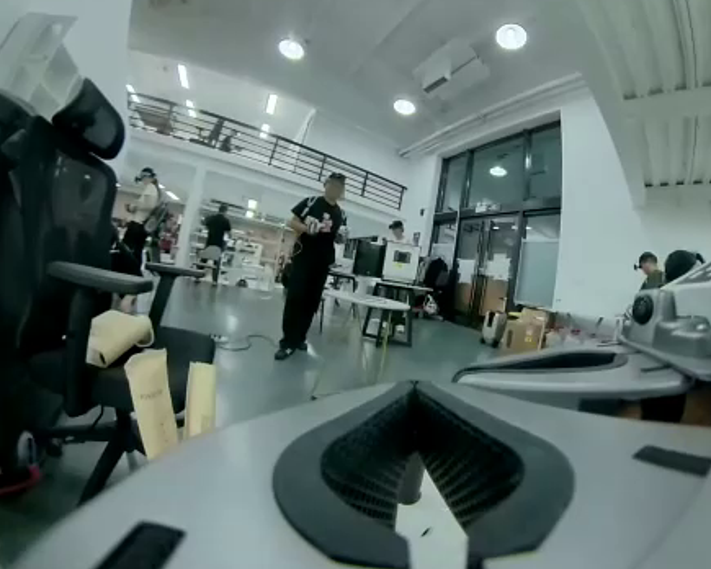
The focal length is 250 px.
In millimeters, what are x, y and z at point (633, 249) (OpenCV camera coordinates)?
(3673, -388, 2005)

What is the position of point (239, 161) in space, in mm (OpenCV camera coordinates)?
(-2625, -2601, 4945)

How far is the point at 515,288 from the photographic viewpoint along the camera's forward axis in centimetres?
412.1

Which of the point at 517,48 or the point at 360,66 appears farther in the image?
the point at 360,66

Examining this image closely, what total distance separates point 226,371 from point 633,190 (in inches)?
176.08

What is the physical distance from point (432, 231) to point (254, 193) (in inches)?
179.94

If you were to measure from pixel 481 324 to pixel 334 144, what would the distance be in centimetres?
581.6

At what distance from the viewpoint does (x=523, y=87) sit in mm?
3287

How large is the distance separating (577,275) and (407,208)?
474.7 centimetres

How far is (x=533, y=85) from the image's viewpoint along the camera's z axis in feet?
10.15

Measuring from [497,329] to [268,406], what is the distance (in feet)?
11.01

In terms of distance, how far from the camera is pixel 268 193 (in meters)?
5.71

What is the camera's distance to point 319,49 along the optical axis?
4187mm

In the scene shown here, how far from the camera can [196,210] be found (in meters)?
4.79

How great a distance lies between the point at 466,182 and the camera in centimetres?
535.6

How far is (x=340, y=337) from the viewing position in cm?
301.8

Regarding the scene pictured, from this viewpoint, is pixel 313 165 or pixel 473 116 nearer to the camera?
pixel 473 116

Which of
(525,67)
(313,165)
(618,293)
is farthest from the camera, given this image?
(313,165)

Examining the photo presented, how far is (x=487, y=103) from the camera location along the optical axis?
4.09 m

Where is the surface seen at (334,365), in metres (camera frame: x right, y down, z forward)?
(-0.195, 0.699, 2.141)

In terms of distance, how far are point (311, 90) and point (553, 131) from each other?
570.9cm

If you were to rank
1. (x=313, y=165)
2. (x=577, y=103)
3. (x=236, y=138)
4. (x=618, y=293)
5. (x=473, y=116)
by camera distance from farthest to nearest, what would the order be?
(x=313, y=165)
(x=236, y=138)
(x=473, y=116)
(x=577, y=103)
(x=618, y=293)

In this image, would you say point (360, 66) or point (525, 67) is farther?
point (360, 66)
